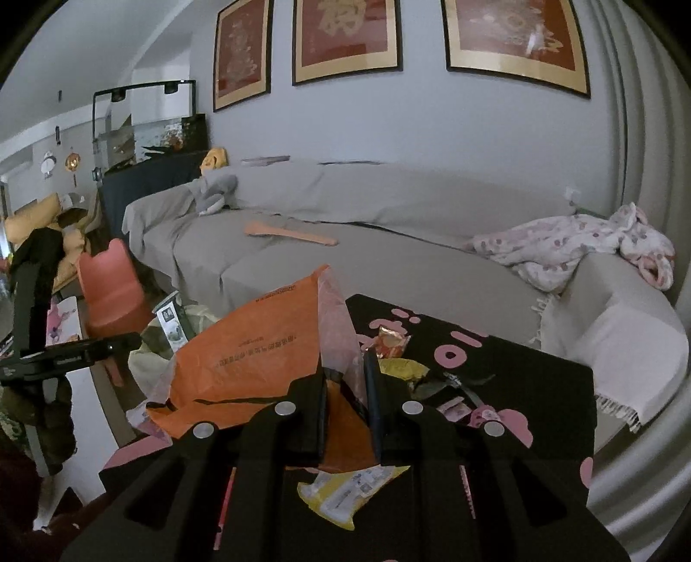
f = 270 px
In this photo, of the spot at (337, 300) and the spot at (392, 280), the more distant one is the spot at (392, 280).
Looking at the spot at (305, 150) and the spot at (525, 222), the camera sits closer to the spot at (525, 222).
The distance from the camera to the spot at (428, 349) is 433 millimeters.
The distance between the lens and the spot at (449, 115) is 966 millimeters.
From the viewpoint of this photo, the spot at (440, 263) is 817 millimeters away.
A string stretched from the spot at (337, 300) to the spot at (428, 349) would measure 342 millimeters.
